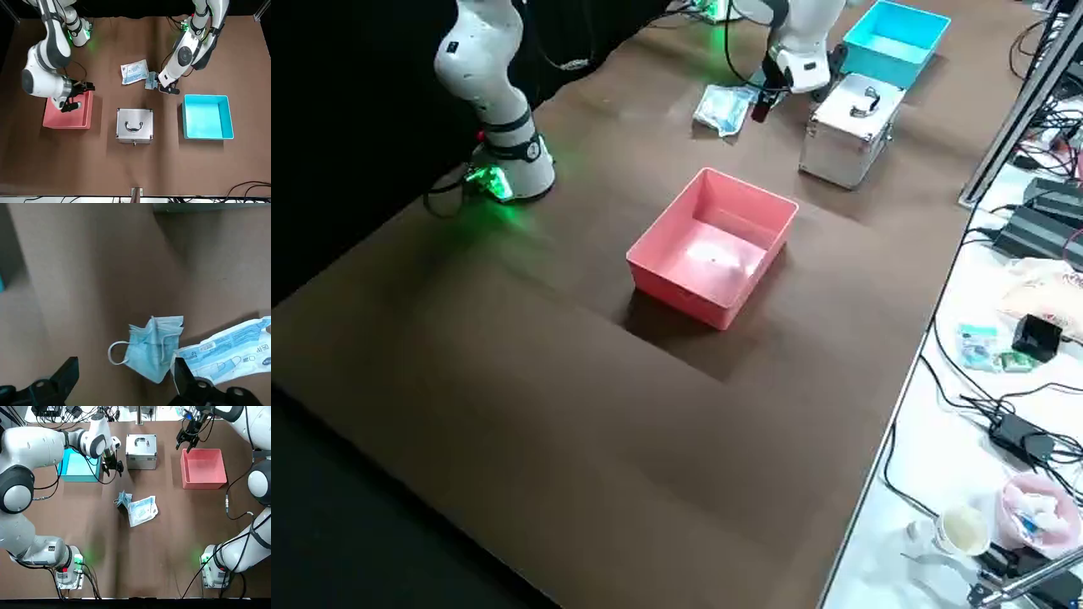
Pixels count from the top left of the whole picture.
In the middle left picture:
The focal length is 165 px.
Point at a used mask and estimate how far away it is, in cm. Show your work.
Location: (153, 340)
Edge pixels: (133, 370), (157, 317)
Span in pixels = sqrt((157 - 133)^2 + (370 - 317)^2) = 58 px
True span ≈ 10.7 cm
Distance = focal length * true span / span in pixels = 165 * 10.7 / 58 = 30.4 cm
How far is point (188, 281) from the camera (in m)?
0.296
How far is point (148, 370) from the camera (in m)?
0.289
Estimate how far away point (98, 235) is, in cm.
25.4
